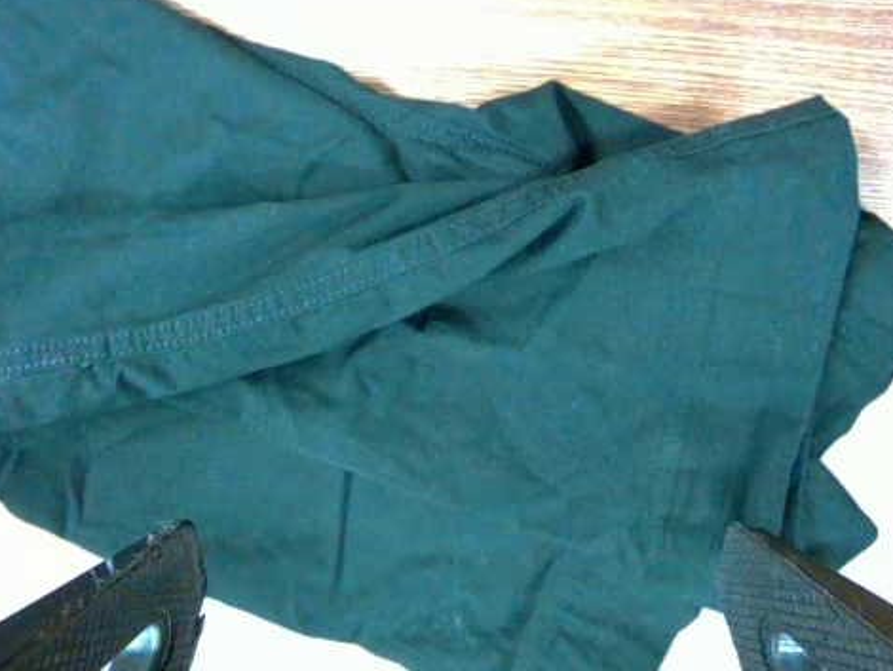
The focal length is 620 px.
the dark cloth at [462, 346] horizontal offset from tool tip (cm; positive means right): -0.6
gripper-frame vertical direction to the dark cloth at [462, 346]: down
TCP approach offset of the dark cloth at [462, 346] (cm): 14.9
